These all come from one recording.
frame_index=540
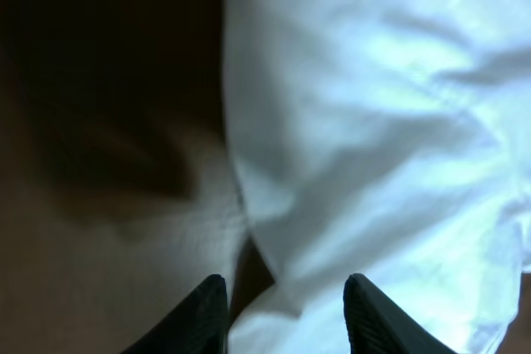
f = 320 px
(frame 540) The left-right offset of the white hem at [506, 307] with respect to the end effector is 0.138 metres to the right.
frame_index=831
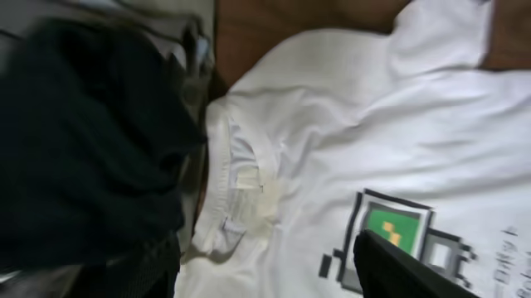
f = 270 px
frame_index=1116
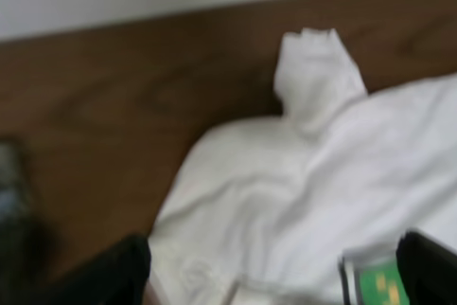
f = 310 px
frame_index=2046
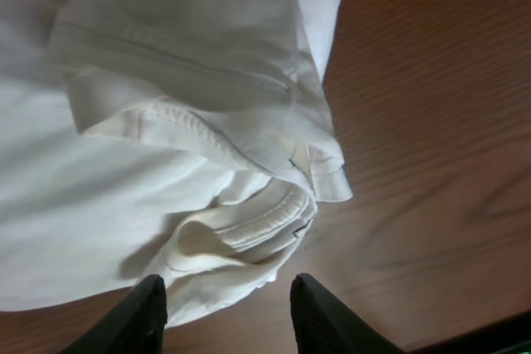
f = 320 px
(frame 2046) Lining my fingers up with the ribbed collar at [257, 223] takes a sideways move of 0.015 metres to the right.
